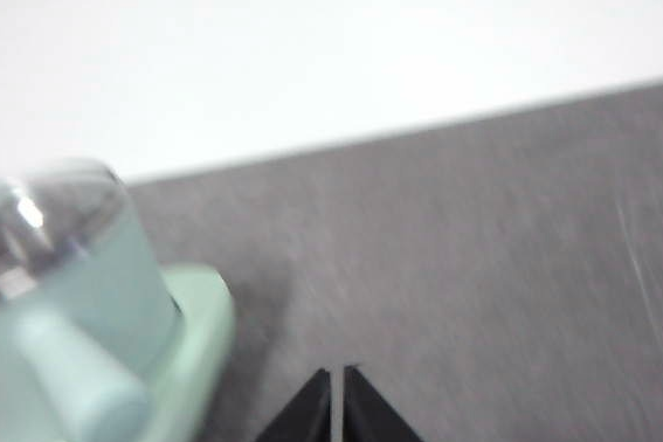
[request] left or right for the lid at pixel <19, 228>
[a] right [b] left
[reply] [b]
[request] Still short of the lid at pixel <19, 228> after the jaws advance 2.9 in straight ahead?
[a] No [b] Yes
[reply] [b]
